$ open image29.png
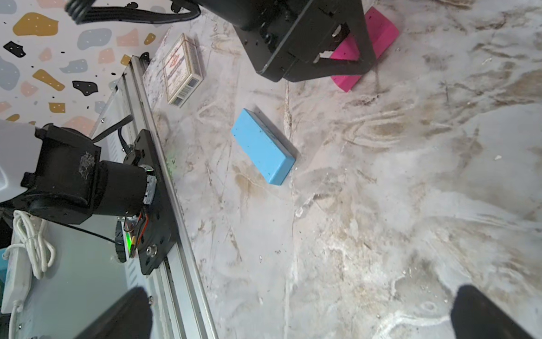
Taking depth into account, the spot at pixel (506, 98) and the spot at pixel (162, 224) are 36.7 centimetres apart.
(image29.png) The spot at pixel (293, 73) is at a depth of 18.0 centimetres.
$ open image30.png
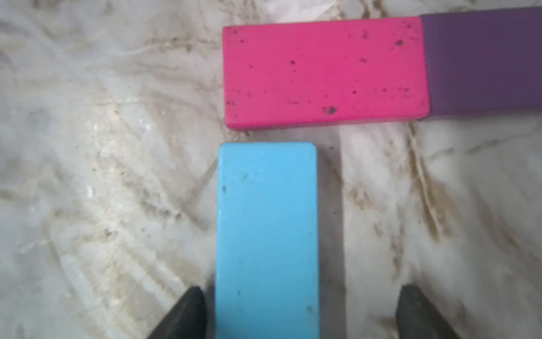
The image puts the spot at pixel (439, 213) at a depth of 10.1 centimetres.
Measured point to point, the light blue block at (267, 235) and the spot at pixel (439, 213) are 5.7 centimetres apart.
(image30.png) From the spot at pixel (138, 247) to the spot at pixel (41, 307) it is 3.4 centimetres.
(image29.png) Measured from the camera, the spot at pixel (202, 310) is 33.6 centimetres away.
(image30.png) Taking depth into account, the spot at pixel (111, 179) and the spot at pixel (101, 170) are 0.4 centimetres apart.
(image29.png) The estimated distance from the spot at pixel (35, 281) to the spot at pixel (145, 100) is 44.8 centimetres.
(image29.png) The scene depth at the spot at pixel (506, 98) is 17.1 centimetres.
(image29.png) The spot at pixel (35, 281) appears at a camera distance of 72.4 centimetres.
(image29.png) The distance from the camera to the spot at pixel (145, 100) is 54.6 centimetres.
